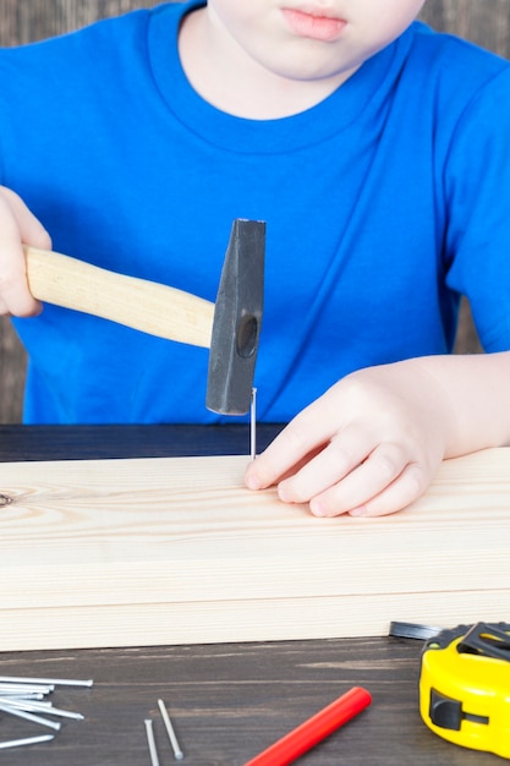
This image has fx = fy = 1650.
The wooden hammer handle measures 2.5 centimeters across.
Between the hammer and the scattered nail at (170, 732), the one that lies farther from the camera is the hammer.
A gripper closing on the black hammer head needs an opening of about 2.3 centimeters.
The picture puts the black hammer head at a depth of 86.1 centimeters.
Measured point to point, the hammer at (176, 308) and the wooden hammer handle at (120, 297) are 3.8 centimeters apart.
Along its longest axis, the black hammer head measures 10.2 centimeters.
